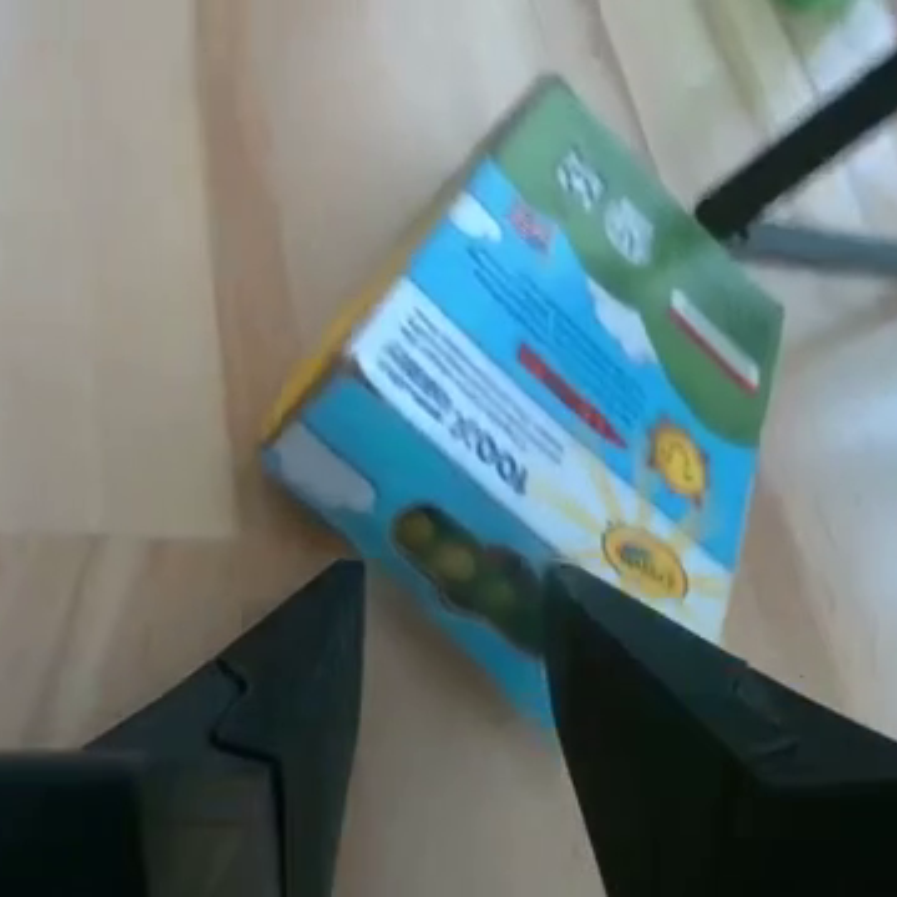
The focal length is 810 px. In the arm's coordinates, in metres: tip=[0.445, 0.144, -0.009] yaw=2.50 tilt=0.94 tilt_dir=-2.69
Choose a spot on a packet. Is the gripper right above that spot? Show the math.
Packet: pixel (526, 424)
Where the gripper would land: (473, 590)
Gap right in the picture ~ -0.001 m
Gap up in the picture ~ 0.019 m
Picture right, in the arm's axes = (cos(yaw), sin(yaw)) = (cos(2.50), sin(2.50)) = (-0.801, 0.598)
Picture up, in the arm's axes = (-sin(yaw), cos(yaw)) = (-0.598, -0.801)
Move = gap right * picture right + gap up * picture up = -0.001 * (-0.801, 0.598) + 0.019 * (-0.598, -0.801) = (-0.011, -0.016) m
Goal = tip + move = (0.445, 0.144) + (-0.011, -0.016) = (0.434, 0.128) m
Distance to move = sqrt((-0.011)**2 + (-0.016)**2) = 0.019 m
Lined up (within 0.02 m)? 0.019 < 0.02, so yes
